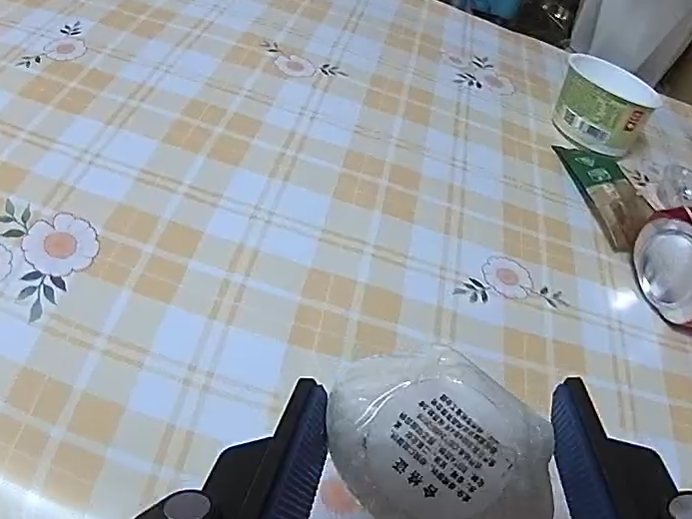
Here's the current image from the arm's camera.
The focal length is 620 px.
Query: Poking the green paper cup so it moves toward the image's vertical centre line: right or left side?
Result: right
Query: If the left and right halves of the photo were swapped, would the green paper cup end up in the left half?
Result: yes
